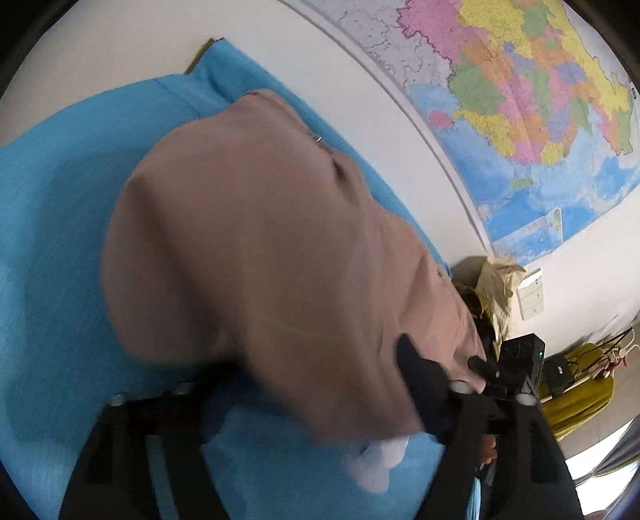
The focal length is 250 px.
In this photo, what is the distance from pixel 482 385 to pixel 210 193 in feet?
0.939

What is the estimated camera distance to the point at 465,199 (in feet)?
1.160

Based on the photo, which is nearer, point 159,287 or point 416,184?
point 159,287

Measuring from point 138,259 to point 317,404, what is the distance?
0.087 m

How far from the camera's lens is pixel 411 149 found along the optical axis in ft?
1.014

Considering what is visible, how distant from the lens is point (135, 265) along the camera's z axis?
0.233ft

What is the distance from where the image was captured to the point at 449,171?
0.322 meters

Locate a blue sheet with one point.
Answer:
[60,200]

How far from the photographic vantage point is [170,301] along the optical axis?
0.077m

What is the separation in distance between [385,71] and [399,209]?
0.719 feet

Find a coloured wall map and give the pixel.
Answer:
(520, 80)

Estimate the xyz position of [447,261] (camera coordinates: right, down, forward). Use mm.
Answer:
(262, -18, 464)

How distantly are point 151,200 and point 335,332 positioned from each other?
8.0 centimetres

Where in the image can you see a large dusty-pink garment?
(260, 224)

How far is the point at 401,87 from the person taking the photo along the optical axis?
0.242 metres

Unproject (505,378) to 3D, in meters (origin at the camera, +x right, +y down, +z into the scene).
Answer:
(0.195, 0.115, 0.188)

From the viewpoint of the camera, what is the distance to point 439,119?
0.266 metres

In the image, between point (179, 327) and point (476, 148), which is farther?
point (476, 148)

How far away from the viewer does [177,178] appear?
0.229 ft

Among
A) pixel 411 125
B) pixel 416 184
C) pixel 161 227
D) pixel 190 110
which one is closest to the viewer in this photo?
pixel 161 227
